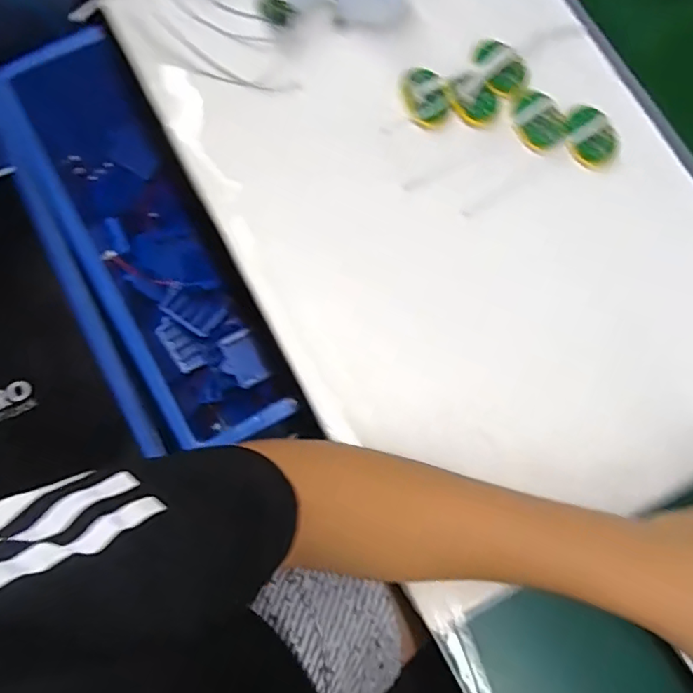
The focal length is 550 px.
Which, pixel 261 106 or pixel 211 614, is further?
pixel 261 106

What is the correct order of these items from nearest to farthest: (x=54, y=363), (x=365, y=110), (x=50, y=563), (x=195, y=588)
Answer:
(x=50, y=563) < (x=195, y=588) < (x=365, y=110) < (x=54, y=363)

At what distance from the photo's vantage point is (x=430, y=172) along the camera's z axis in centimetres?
46.2

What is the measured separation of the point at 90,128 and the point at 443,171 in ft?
1.89

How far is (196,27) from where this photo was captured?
1.599 feet

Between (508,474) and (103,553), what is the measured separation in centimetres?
28.3

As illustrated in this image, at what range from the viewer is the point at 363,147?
46.5 cm

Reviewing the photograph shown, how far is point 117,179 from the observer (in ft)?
2.84

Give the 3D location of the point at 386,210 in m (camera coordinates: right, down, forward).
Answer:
(0.033, -0.112, 0.456)

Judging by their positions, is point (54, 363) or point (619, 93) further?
point (54, 363)

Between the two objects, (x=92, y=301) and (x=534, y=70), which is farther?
(x=92, y=301)

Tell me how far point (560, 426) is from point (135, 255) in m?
0.59

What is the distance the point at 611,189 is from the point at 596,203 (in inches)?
0.68

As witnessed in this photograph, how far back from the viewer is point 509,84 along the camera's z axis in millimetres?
475

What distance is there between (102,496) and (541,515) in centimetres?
25.0

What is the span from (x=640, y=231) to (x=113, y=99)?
2.287 ft

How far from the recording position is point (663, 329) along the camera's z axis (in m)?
0.44

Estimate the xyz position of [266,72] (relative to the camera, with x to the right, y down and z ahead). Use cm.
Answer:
(-6.9, -23.7, 48.0)

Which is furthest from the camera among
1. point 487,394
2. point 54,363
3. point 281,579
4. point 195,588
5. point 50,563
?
point 54,363

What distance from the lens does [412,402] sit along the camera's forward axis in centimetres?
42.6

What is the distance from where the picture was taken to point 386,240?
451mm

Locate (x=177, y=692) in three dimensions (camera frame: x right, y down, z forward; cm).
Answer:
(-7.4, 15.2, 24.4)

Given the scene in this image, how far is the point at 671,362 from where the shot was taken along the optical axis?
433mm
